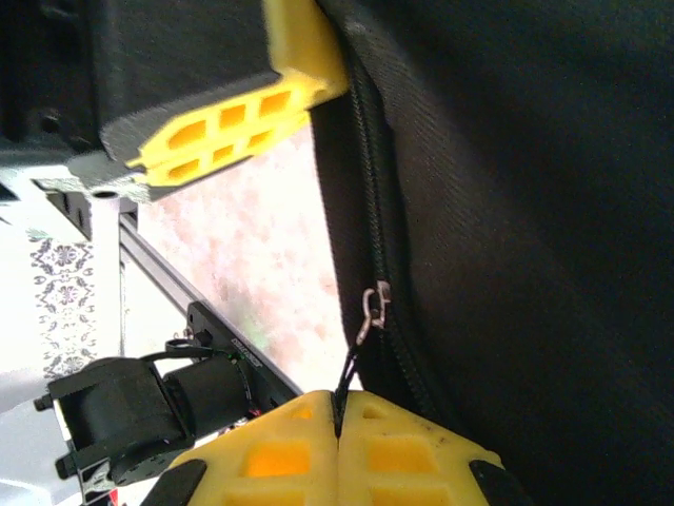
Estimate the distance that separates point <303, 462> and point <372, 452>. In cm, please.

Looks like 1 cm.

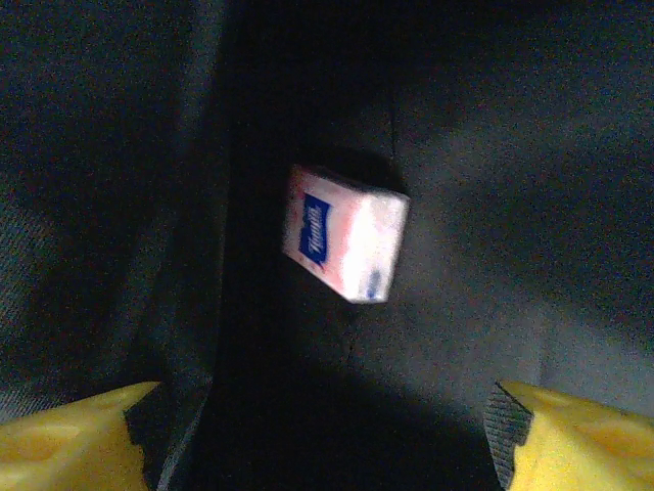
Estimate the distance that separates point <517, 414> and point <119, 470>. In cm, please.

Looks like 8 cm.

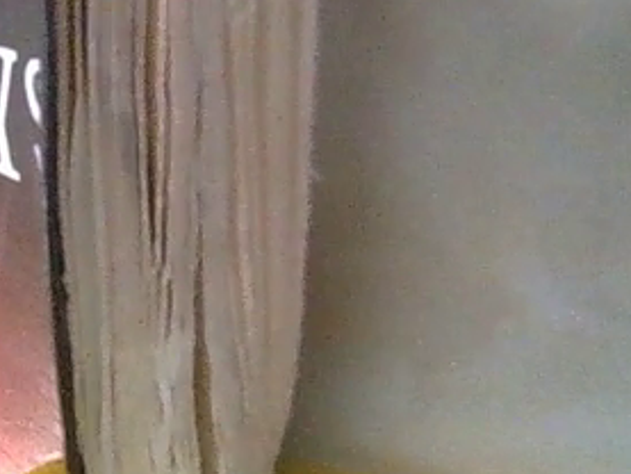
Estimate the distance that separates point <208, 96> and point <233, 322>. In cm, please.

Looks like 2 cm.

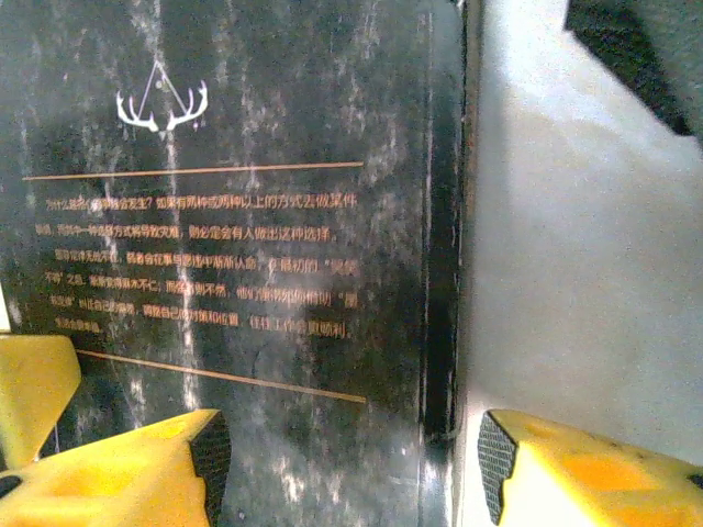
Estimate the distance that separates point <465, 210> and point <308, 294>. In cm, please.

Looks like 5 cm.

